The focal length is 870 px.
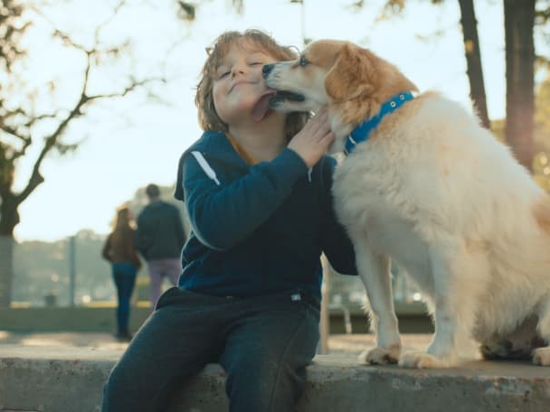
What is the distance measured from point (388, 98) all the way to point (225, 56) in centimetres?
85

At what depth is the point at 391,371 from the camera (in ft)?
11.0

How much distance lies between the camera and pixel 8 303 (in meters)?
18.7

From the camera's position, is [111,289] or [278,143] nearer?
[278,143]

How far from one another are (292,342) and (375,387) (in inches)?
14.9

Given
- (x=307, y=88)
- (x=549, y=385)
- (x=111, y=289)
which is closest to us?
(x=549, y=385)

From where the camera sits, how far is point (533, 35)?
8.67m

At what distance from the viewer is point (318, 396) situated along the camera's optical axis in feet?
11.3

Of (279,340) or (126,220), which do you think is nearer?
(279,340)

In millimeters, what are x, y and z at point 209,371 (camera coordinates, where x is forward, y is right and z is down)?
(3511, -264, 668)

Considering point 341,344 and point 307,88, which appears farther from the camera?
point 341,344

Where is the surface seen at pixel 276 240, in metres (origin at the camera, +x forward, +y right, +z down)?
(3.59, 0.01, 0.14)

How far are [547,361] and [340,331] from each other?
40.0 ft

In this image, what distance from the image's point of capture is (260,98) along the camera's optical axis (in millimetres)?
3878

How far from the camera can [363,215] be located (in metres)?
3.55

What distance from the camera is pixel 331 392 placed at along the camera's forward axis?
344 cm

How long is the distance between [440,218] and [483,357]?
882 mm

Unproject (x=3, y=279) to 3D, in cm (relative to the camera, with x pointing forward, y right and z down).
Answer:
(1841, -576, 156)

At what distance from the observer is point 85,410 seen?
3.86 m

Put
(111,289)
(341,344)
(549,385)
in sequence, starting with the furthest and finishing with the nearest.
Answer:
(111,289) → (341,344) → (549,385)

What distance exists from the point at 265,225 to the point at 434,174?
0.72 meters

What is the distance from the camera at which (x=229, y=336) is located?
340 centimetres

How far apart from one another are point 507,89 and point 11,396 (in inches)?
246
